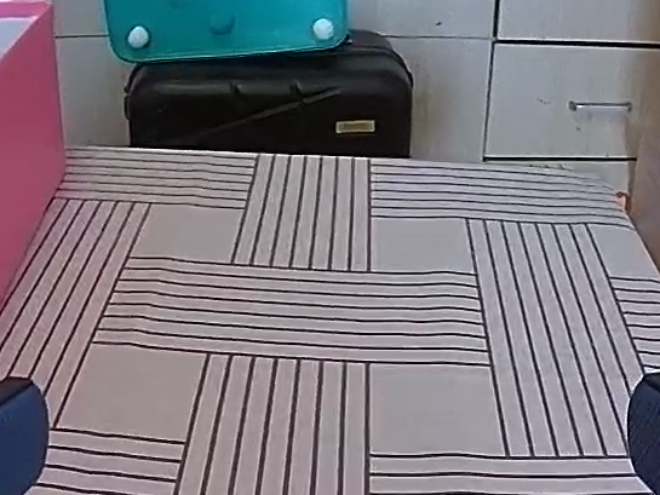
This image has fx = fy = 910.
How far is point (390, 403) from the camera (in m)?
0.366
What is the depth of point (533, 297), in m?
0.443
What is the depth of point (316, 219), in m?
0.504
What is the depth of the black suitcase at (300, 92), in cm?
109.8
